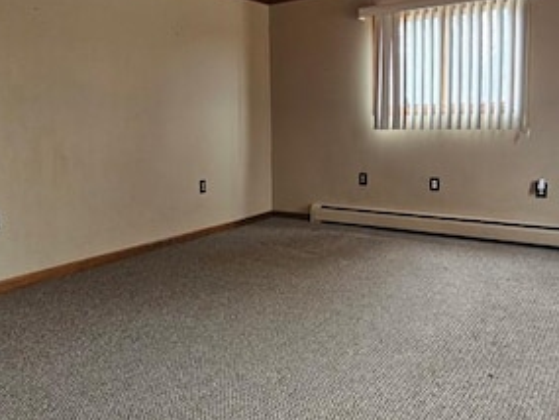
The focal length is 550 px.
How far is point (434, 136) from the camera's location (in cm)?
480

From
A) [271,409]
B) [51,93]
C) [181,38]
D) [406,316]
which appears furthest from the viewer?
[181,38]

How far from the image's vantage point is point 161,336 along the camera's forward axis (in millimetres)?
2700

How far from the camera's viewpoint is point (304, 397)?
213cm

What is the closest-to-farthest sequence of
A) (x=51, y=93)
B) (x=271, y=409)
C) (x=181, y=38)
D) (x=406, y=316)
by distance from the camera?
(x=271, y=409)
(x=406, y=316)
(x=51, y=93)
(x=181, y=38)

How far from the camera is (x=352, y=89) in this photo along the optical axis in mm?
5191

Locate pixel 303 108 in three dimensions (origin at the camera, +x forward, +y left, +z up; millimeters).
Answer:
(5511, -220, 1034)

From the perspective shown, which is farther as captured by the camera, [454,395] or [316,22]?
[316,22]

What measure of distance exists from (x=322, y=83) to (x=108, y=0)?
2251mm

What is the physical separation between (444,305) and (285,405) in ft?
4.51

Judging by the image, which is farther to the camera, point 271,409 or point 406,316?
point 406,316

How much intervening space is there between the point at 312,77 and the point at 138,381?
3.83 m

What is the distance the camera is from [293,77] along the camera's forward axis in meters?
5.51

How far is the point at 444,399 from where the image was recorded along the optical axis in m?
2.13

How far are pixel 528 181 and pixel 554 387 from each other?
2567 mm

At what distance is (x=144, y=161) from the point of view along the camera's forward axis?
4.28m

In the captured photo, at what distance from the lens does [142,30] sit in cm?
414

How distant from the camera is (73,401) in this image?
6.84 feet

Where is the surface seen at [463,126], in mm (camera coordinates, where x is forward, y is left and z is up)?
(4629, -1505, 708)

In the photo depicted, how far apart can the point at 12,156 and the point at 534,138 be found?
3780mm

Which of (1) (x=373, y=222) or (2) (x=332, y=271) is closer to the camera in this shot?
(2) (x=332, y=271)

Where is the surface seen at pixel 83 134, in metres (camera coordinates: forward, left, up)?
(3.77, 1.39, 0.54)

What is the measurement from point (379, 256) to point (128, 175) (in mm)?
1981
